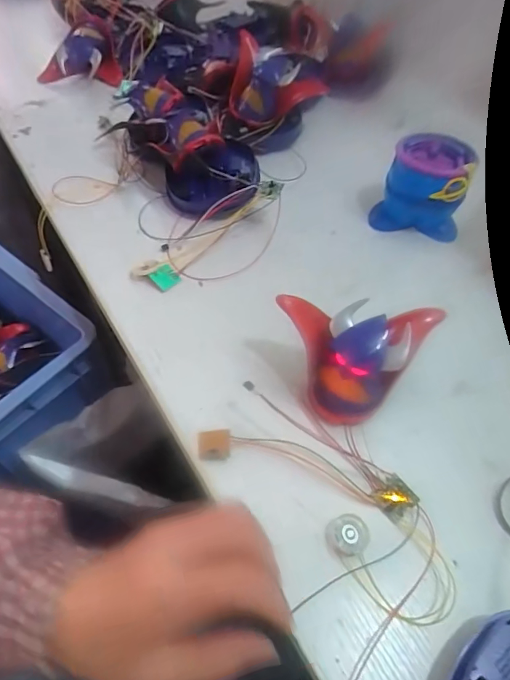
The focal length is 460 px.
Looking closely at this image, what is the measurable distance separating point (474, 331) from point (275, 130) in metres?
0.336

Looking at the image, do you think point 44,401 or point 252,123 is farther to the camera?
point 252,123

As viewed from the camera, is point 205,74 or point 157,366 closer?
point 157,366

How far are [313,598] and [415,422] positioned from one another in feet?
0.506

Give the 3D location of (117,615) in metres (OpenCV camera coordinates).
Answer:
(-0.064, 0.128, 0.212)

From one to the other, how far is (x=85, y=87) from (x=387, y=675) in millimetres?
754

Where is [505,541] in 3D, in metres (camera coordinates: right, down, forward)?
(0.176, 0.142, 0.321)

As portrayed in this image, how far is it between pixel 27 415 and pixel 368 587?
37.7 cm

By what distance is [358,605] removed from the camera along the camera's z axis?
293 mm

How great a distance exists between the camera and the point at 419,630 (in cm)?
28.6

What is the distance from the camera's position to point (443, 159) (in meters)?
0.481

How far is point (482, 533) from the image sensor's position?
32.4 cm

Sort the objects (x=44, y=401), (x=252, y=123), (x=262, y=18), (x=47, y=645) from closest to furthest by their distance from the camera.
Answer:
(x=47, y=645) < (x=44, y=401) < (x=252, y=123) < (x=262, y=18)

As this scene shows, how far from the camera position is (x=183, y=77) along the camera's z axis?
2.051 feet

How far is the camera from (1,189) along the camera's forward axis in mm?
784

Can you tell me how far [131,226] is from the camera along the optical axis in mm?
496

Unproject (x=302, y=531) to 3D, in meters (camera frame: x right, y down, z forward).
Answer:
(0.033, 0.135, 0.323)

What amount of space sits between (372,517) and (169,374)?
0.196m

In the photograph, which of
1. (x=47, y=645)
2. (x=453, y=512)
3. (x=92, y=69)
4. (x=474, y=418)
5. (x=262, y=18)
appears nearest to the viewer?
(x=47, y=645)

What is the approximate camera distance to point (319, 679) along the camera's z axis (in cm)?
27.1

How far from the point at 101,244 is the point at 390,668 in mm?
437

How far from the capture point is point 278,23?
749mm

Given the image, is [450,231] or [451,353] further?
[450,231]
